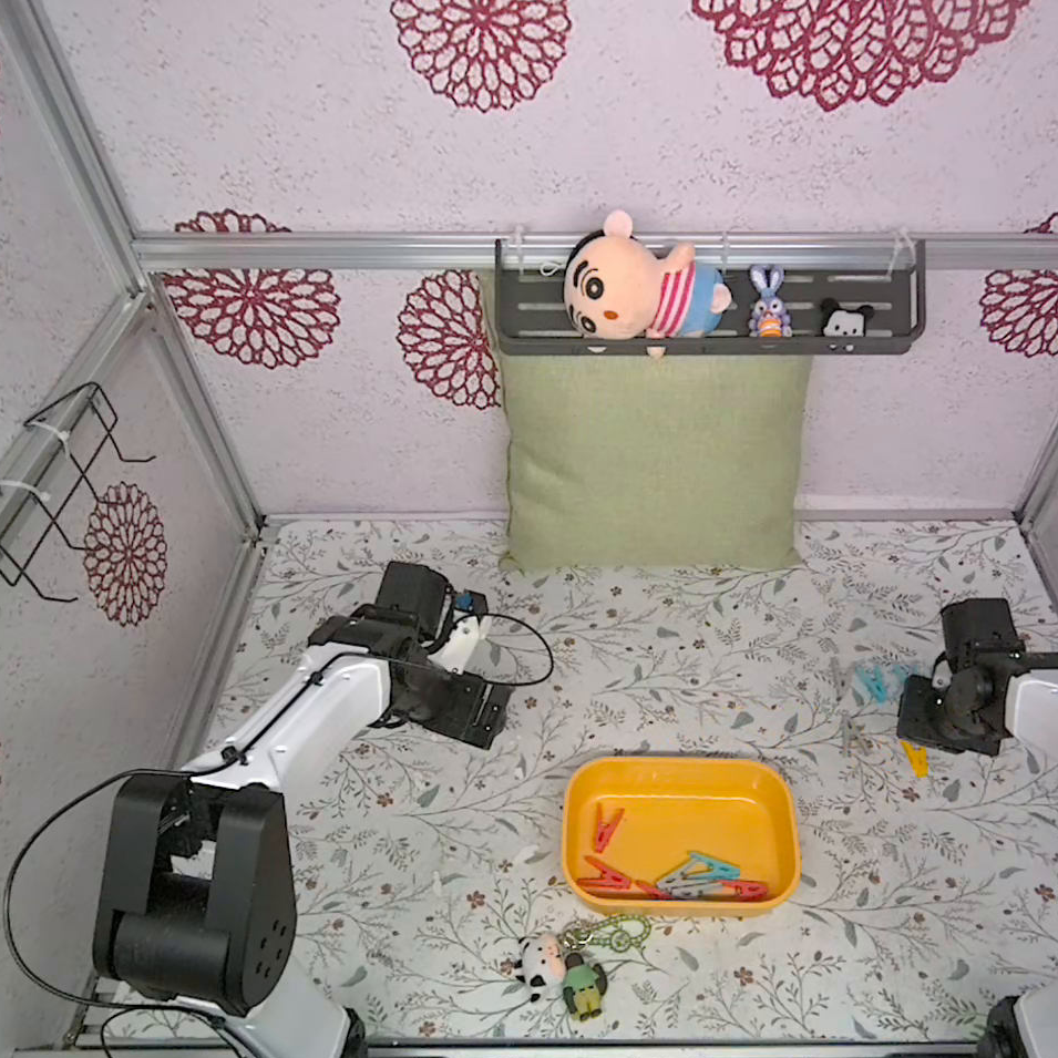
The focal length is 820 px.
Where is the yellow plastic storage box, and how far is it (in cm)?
(743, 811), 93.5 cm
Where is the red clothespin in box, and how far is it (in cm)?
(604, 830), 91.9 cm
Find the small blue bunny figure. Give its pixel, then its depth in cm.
(770, 319), 91.7 cm
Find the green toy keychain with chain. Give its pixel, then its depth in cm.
(585, 979), 81.2 cm
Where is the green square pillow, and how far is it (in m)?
(615, 461), 1.025 m
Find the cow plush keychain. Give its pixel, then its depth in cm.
(538, 963), 81.5 cm
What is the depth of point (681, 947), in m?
0.848
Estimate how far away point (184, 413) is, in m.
1.098
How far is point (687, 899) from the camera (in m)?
0.870
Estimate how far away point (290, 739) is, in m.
0.531
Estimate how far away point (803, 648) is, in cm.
109.7
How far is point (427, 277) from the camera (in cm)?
100.6
